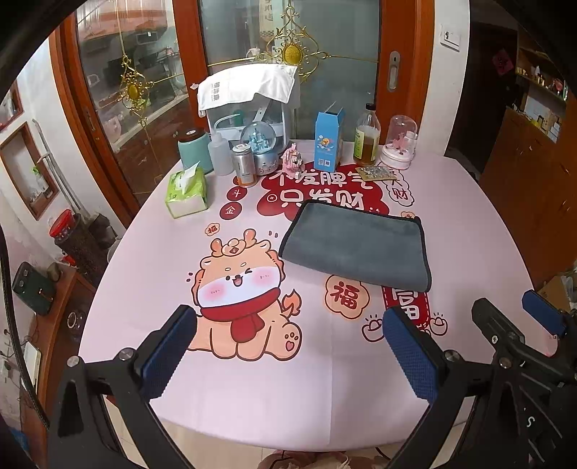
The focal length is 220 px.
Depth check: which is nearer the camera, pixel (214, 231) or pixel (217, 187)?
pixel (214, 231)

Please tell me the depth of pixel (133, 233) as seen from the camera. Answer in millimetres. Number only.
501

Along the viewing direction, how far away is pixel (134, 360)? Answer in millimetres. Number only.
62

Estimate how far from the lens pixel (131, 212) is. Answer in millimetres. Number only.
1182

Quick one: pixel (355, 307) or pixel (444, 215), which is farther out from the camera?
pixel (444, 215)

